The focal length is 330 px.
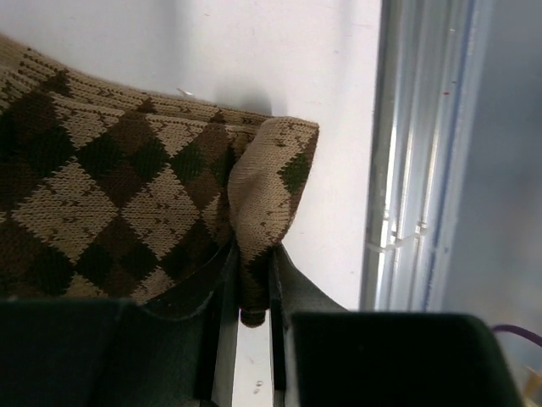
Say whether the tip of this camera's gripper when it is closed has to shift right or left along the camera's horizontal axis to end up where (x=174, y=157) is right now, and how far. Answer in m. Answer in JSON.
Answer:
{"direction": "left", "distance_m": 0.028}

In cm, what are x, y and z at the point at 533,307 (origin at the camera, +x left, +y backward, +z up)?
(-39.1, -48.7, -15.1)

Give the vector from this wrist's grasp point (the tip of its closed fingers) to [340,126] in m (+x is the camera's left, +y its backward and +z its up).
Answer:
(-0.043, -0.025, 0.059)

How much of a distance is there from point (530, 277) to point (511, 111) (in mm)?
275

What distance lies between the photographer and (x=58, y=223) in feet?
0.341

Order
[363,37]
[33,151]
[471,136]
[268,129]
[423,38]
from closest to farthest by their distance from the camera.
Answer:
[33,151] < [268,129] < [363,37] < [423,38] < [471,136]

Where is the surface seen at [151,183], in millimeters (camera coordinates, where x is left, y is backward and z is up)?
(42, -117, 8)

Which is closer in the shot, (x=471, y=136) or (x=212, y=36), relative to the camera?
(x=212, y=36)

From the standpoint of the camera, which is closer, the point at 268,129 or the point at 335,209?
the point at 268,129

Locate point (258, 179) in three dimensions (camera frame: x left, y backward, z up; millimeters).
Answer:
(4, -121, 10)

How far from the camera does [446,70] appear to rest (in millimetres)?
212

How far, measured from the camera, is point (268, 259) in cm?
12.2

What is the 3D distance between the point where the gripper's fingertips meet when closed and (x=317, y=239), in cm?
5.0

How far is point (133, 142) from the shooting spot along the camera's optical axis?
0.363 feet

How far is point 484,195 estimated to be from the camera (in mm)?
292

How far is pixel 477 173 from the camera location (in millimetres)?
272

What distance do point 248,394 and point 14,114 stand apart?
6.94 inches

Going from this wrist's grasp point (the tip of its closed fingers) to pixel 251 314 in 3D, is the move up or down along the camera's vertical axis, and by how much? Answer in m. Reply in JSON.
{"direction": "down", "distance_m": 0.024}

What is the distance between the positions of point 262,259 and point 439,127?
0.169m

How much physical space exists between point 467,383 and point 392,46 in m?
0.190

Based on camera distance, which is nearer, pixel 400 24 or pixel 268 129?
pixel 268 129

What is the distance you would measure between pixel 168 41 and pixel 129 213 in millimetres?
62

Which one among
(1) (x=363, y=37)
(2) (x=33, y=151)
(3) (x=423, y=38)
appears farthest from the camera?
(3) (x=423, y=38)

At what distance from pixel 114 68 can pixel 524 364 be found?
0.712m

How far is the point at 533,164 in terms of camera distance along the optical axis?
1.110 feet

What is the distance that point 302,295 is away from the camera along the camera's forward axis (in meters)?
0.083

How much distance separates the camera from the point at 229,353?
0.102m
